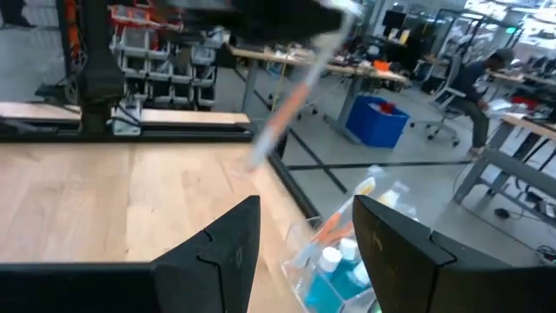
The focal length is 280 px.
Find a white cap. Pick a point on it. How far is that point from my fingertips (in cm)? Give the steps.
Where the fingertips would meet: pixel (306, 206), depth ~ 10.9 cm
White cap: pixel (331, 256), depth ~ 33.6 cm
Ahead = object depth - fingertip depth = 33.6 - 10.9 = 22.7 cm
Right of the fingertips ~ 5.2 cm
Down from the fingertips ~ 10.0 cm
Straight-line distance = sqrt(ahead**2 + right**2 + down**2) = sqrt(22.7**2 + 5.2**2 + 10.0**2) = 25.3 cm
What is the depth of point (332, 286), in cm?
32.4
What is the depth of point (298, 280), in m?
0.396
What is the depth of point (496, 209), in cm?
248.6
